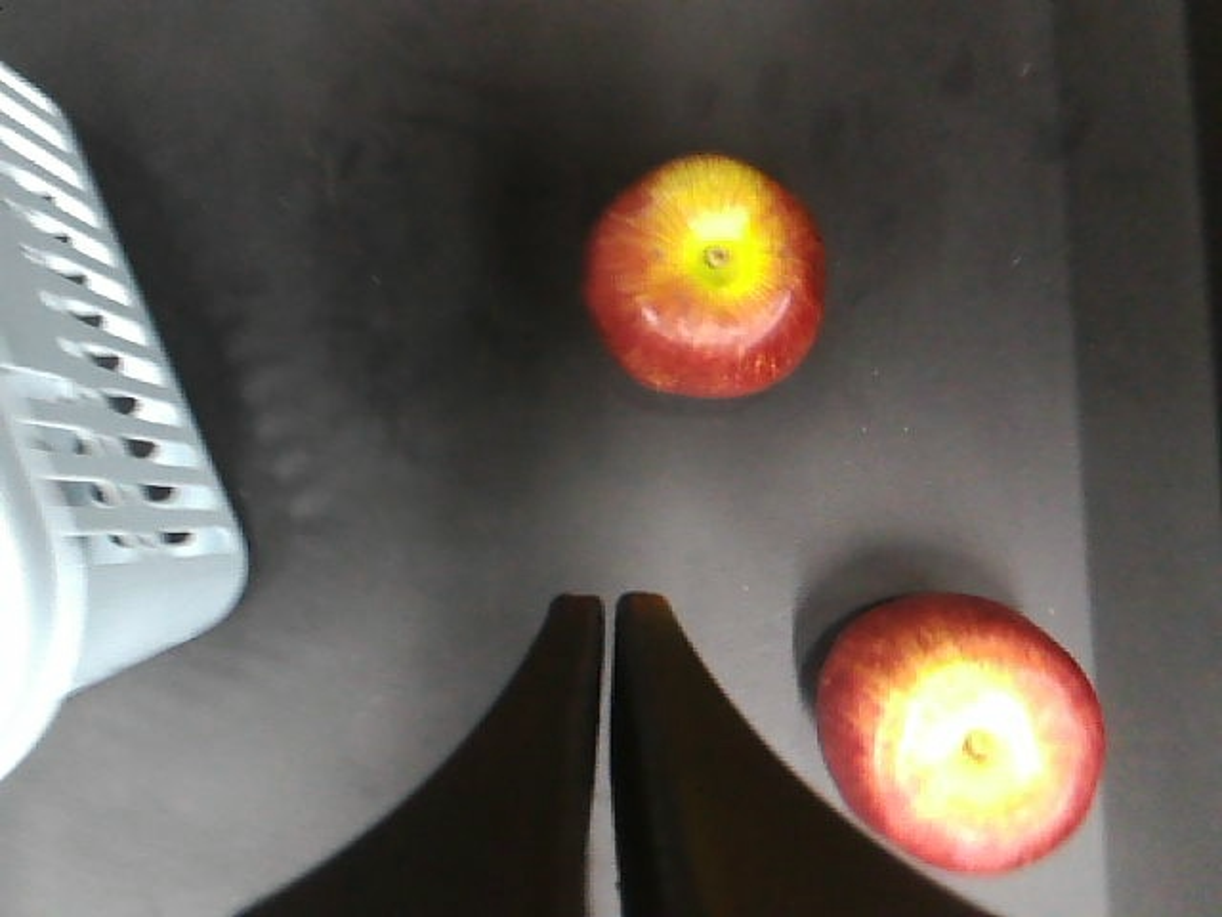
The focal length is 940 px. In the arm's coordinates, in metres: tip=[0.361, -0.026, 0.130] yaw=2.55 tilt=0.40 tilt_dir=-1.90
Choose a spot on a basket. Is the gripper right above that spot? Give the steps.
Basket: at (121, 539)
Spot straight below the gripper: (675, 517)
Error right in the image ≈ -0.155 m
Error up in the image ≈ -0.003 m
Image right, in the arm's axes = (cos(yaw), sin(yaw)) = (cos(2.55), sin(2.55)) = (-0.830, 0.558)
Image up, in the arm's axes = (-sin(yaw), cos(yaw)) = (-0.558, -0.830)
Move = error right · image right + error up · image up = -0.155 · (-0.830, 0.558) + (-0.003) · (-0.558, -0.830) = (0.130, -0.084) m
Target = tip + move = (0.361, -0.026) + (0.130, -0.084) = (0.491, -0.110) m
Length of the move = √(0.130² + (-0.084)²) = 0.155 m
Lined up (within 0.02 m)? 0.155 ≥ 0.02, so no
